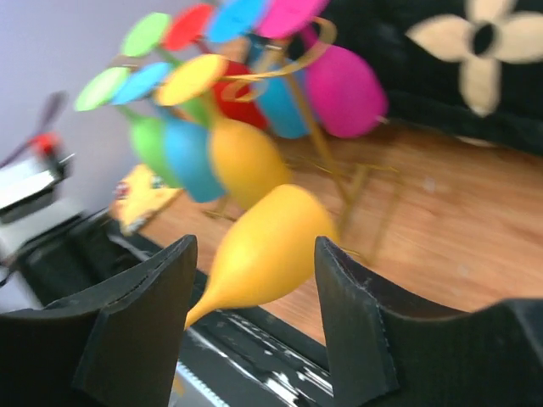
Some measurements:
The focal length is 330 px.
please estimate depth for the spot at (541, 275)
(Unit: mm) 403
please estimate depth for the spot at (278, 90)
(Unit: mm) 403
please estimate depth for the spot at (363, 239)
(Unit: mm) 528
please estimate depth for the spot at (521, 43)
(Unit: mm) 349
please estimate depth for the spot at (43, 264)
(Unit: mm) 229
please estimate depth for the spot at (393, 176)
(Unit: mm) 556
